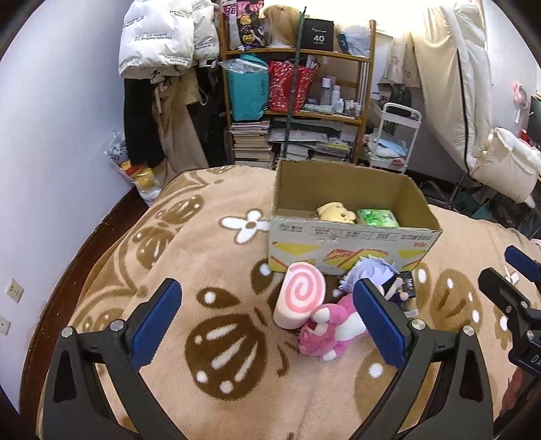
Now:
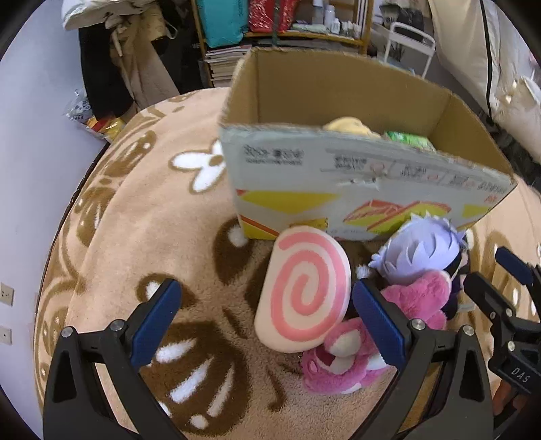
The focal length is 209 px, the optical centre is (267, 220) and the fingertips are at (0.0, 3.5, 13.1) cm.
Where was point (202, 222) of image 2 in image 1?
[244, 260]
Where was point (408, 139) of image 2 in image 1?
[374, 213]
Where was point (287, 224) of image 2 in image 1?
[294, 261]
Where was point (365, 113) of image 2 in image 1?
[346, 198]
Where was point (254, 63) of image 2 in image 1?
[280, 170]
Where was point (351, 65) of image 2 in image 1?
[338, 169]
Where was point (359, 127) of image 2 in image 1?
[340, 208]
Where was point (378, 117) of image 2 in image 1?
[355, 200]
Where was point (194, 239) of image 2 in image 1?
[238, 269]
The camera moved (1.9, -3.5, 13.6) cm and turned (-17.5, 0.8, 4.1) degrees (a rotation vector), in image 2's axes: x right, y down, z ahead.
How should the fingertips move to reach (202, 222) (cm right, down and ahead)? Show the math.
Match in image 1: (244, 260)
Lens distortion: small
With the camera's turn undone = (244, 260) rotated by (17.5, -0.8, -4.1) degrees = (242, 197)
Shift in x = 242 - 202 = 40 px
Pixels from centre = 242 - 267 = -25 px
Depth = (focal length × move right - pixels from centre × move ahead) / shift = (209 × 1.9 - (-25) × 13.6) / 40 = (397.1 - (-340)) / 40 = 737.1 / 40 = 18.4 cm
Right of the camera ≈ -5.9 cm
Down from the camera ≈ 0.2 cm
From the fingertips = (right, down, depth) - fingertips = (-5.9, 0.2, 18.4) - (0.0, 3.5, 13.1) = (-5.9, -3.3, 5.3) cm
Between the fingers? no
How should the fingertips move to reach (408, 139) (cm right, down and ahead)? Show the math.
Match in image 1: (374, 213)
Lens distortion: too large to triangulate
Depth ≈ 19.0 cm
Right of the camera ≈ 16.6 cm
Down from the camera ≈ -9.5 cm
From the fingertips = (right, down, depth) - fingertips = (16.6, -9.5, 19.0) - (0.0, 3.5, 13.1) = (16.6, -13.0, 5.9) cm
Between the fingers? no
